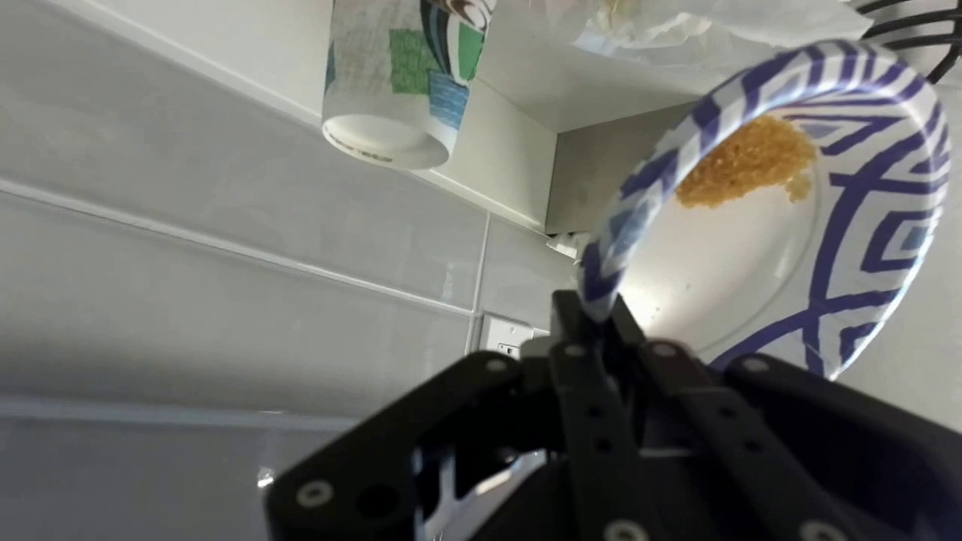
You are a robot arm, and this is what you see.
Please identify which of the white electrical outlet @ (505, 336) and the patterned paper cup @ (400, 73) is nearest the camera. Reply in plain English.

Comparing the white electrical outlet @ (505, 336) with the patterned paper cup @ (400, 73), the nearer to the camera is the patterned paper cup.

